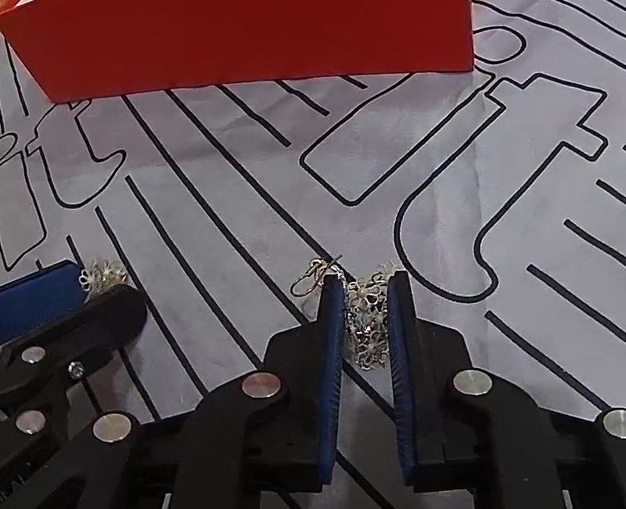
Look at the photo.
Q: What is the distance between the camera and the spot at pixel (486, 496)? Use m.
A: 0.059 meters
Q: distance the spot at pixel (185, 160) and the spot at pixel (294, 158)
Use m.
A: 0.047 meters
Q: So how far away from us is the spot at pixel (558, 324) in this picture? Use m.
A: 0.120 meters
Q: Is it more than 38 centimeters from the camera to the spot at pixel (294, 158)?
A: nope
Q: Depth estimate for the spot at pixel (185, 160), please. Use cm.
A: 18.7 centimeters
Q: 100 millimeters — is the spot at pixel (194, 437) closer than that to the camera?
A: yep
